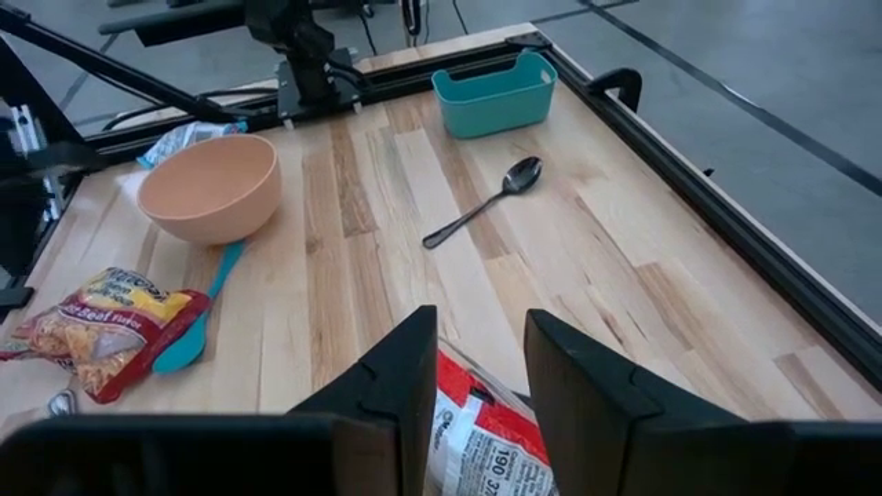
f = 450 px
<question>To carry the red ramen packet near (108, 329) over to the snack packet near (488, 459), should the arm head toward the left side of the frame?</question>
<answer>No</answer>
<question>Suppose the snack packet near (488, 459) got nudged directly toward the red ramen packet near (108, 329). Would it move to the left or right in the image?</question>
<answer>Left</answer>
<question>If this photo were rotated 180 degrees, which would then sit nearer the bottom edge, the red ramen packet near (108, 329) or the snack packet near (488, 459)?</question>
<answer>The red ramen packet</answer>
